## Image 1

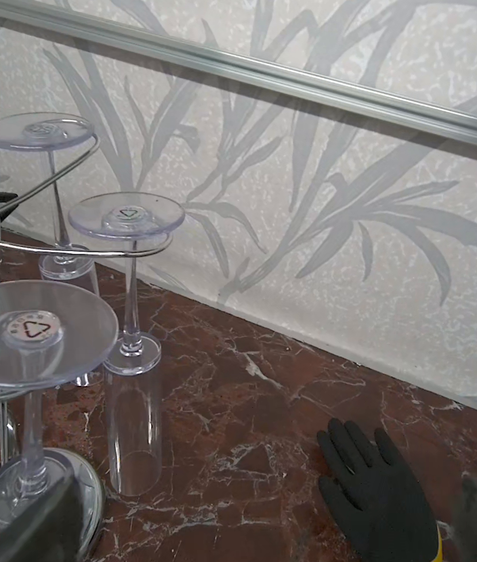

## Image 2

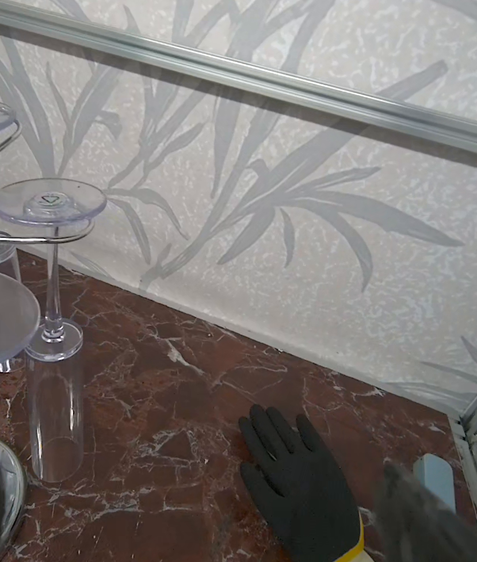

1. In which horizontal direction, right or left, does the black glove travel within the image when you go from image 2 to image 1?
right
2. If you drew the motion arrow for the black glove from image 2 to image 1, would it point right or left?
right
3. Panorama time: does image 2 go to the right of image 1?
yes
